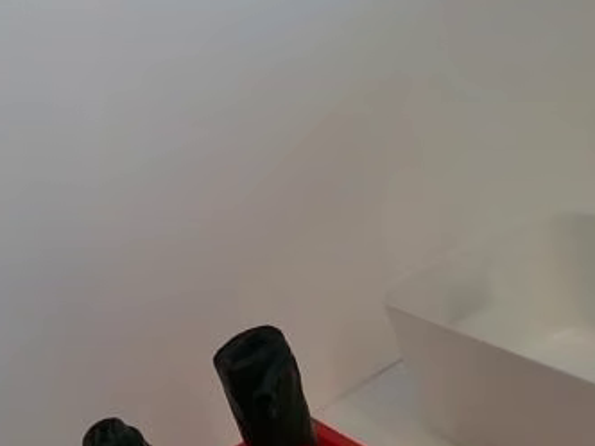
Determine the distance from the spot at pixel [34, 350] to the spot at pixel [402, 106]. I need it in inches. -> 14.7 in
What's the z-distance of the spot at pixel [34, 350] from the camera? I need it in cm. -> 48.7 cm
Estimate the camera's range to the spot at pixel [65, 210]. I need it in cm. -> 48.9 cm
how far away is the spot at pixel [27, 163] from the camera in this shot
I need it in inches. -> 18.6 in
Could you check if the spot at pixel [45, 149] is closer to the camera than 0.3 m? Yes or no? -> no
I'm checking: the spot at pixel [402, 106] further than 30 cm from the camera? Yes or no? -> yes
